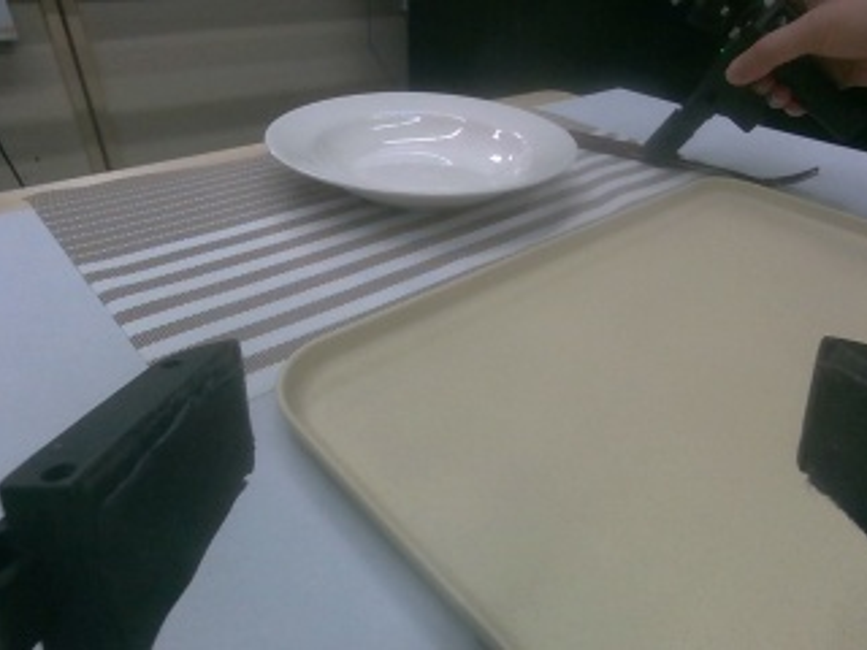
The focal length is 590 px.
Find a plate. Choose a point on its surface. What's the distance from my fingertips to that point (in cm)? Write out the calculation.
Where the fingertips would meet: pixel (513, 364), depth ≈ 11.4 cm
Plate: pixel (421, 144), depth ≈ 46.8 cm
Ahead = object depth − fingertip depth = 46.8 − 11.4 = 35.4 cm
Right of the fingertips ≈ -4.3 cm
Down from the fingertips ≈ -15.1 cm
Distance = √(ahead² + right² + down²) = √(35.4² + (-4.3)² + (-15.1)²) = 38.7 cm
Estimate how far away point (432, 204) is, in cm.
36.3
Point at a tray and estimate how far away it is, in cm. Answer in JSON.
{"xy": [648, 407], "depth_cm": 24.1}
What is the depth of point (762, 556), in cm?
18.7
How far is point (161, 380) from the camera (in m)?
0.08
